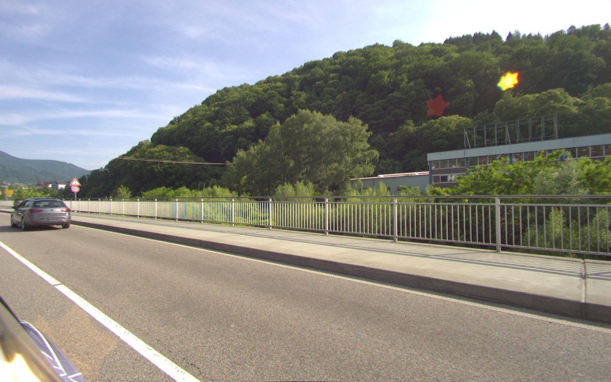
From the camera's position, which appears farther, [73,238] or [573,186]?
[573,186]

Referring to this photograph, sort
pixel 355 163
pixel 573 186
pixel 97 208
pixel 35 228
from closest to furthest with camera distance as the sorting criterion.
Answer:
1. pixel 35 228
2. pixel 97 208
3. pixel 573 186
4. pixel 355 163

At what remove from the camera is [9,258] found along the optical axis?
7807 millimetres

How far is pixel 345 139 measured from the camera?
76.1 meters

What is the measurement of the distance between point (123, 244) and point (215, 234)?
9.42 ft

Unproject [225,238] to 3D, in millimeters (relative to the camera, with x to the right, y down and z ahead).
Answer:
(-2307, 1449, 9739)

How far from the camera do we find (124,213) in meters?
20.9

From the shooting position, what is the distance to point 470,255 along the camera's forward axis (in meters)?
29.1

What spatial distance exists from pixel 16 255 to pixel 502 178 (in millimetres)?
36208

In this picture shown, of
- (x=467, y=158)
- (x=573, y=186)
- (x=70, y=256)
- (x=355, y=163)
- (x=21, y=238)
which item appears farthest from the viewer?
(x=355, y=163)

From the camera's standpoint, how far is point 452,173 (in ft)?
175

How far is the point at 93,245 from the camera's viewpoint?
389 inches

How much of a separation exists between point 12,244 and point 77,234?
295cm

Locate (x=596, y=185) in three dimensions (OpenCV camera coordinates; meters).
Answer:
(25.19, -0.38, 27.02)

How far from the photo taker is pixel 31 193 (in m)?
44.7

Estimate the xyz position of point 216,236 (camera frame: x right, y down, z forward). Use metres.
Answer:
(-2.70, 1.45, 10.16)

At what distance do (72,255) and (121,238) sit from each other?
3.60 m

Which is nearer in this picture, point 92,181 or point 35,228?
point 35,228

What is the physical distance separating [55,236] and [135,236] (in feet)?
10.6

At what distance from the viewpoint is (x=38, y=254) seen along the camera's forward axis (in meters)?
8.37

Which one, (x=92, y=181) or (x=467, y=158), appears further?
(x=467, y=158)

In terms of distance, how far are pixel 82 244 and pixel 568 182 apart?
1276 inches

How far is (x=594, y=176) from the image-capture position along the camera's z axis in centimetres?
2531
